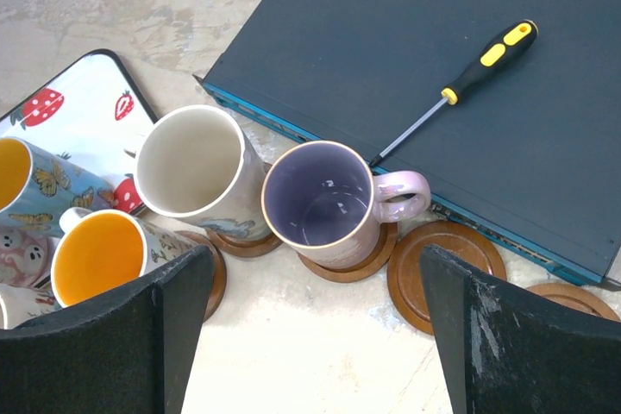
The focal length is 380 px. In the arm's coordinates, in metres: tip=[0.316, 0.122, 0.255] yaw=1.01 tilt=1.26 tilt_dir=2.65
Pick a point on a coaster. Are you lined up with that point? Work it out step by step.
Coaster: at (456, 237)
Going straight down, the gripper lands at: (374, 311)
Error right in the image: about 0.084 m
Error up in the image: about 0.065 m
Image right, in the arm's axes = (cos(yaw), sin(yaw)) = (cos(1.01), sin(1.01)) = (0.532, 0.847)
Image up, in the arm's axes = (-sin(yaw), cos(yaw)) = (-0.847, 0.532)
Move = error right * image right + error up * image up = 0.084 * (0.532, 0.847) + 0.065 * (-0.847, 0.532) = (-0.010, 0.106) m
New position = tip + move = (0.316, 0.122) + (-0.010, 0.106) = (0.306, 0.228) m
Distance to move = sqrt((-0.010)^2 + 0.106^2) = 0.106 m
Lined up (within 0.02 m)? 0.106 >= 0.02, so no
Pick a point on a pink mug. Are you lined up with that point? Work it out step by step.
Pink mug: at (327, 204)
Going straight down, the gripper lands at: (374, 311)
Error right in the image: about -0.039 m
Error up in the image: about 0.104 m
Image right, in the arm's axes = (cos(yaw), sin(yaw)) = (cos(1.01), sin(1.01)) = (0.532, 0.847)
Image up, in the arm's axes = (-sin(yaw), cos(yaw)) = (-0.847, 0.532)
Move = error right * image right + error up * image up = -0.039 * (0.532, 0.847) + 0.104 * (-0.847, 0.532) = (-0.109, 0.022) m
New position = tip + move = (0.316, 0.122) + (-0.109, 0.022) = (0.207, 0.144) m
Distance to move = sqrt((-0.109)^2 + 0.022^2) = 0.111 m
Lined up (within 0.02 m)? 0.111 >= 0.02, so no
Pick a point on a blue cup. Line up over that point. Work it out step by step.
Blue cup: at (42, 181)
Going straight down, the gripper lands at: (374, 311)
Error right in the image: about -0.301 m
Error up in the image: about 0.117 m
Image right, in the arm's axes = (cos(yaw), sin(yaw)) = (cos(1.01), sin(1.01)) = (0.532, 0.847)
Image up, in the arm's axes = (-sin(yaw), cos(yaw)) = (-0.847, 0.532)
Move = error right * image right + error up * image up = -0.301 * (0.532, 0.847) + 0.117 * (-0.847, 0.532) = (-0.259, -0.193) m
New position = tip + move = (0.316, 0.122) + (-0.259, -0.193) = (0.057, -0.071) m
Distance to move = sqrt((-0.259)^2 + (-0.193)^2) = 0.323 m
Already lined up (within 0.02 m)? 0.323 >= 0.02, so no
